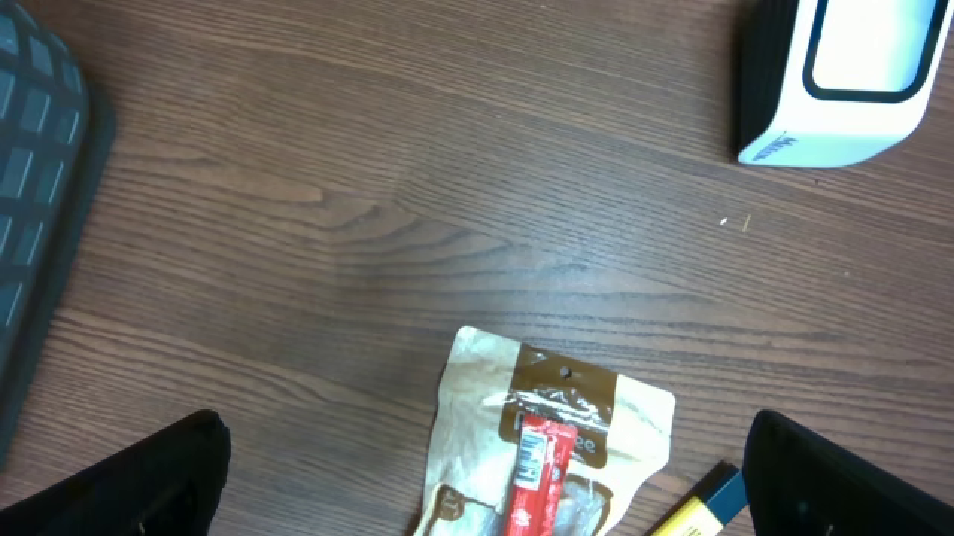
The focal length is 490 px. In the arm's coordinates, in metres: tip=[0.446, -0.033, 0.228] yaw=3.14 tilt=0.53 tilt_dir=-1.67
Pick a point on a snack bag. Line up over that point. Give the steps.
Snack bag: pixel (509, 380)
Where the gripper would land: (458, 343)
Gap right in the image ≈ 0.033 m
Gap up in the image ≈ -0.023 m
Image right, in the arm's axes = (cos(yaw), sin(yaw)) = (cos(3.14), sin(3.14)) = (-1.000, 0.002)
Image up, in the arm's axes = (-sin(yaw), cos(yaw)) = (-0.002, -1.000)
Move = gap right × image right + gap up × image up = 0.033 × (-1.000, 0.002) + (-0.023) × (-0.002, -1.000) = (-0.033, 0.023) m
New position = tip + move = (0.446, -0.033) + (-0.033, 0.023) = (0.413, -0.010) m
Distance to move = √((-0.033)² + 0.023²) = 0.040 m
Lined up already (within 0.02 m)? 0.040 ≥ 0.02, so no
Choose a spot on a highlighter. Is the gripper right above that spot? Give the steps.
Highlighter: pixel (710, 508)
Where the gripper would land: (458, 343)
Gap right in the image ≈ 0.165 m
Gap up in the image ≈ -0.106 m
Image right, in the arm's axes = (cos(yaw), sin(yaw)) = (cos(3.14), sin(3.14)) = (-1.000, 0.002)
Image up, in the arm's axes = (-sin(yaw), cos(yaw)) = (-0.002, -1.000)
Move = gap right × image right + gap up × image up = 0.165 × (-1.000, 0.002) + (-0.106) × (-0.002, -1.000) = (-0.165, 0.106) m
New position = tip + move = (0.446, -0.033) + (-0.165, 0.106) = (0.281, 0.073) m
Distance to move = √((-0.165)² + 0.106²) = 0.196 m
Lined up (within 0.02 m)? 0.196 ≥ 0.02, so no
